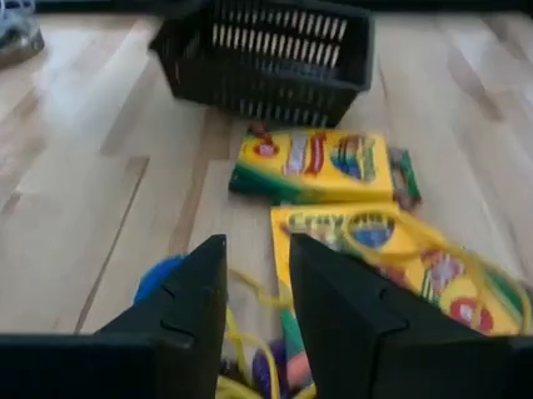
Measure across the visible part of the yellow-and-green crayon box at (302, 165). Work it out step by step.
True size ≈ 11.5 cm
Endpoints: (236, 163), (411, 170)
Size in the image = √((411 - 236)² + (170 - 163)²) = 175 px
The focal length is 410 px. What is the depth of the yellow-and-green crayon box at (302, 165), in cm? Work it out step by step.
Depth = focal length × true size / size in the image = 410 × 11.5 / 175 = 26.9 cm
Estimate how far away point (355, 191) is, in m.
0.234
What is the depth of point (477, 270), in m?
0.200
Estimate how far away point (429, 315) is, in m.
0.064
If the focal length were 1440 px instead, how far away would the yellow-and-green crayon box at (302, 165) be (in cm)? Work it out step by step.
Depth = focal length × true size / size in the image = 1440 × 11.5 / 175 = 94.6 cm
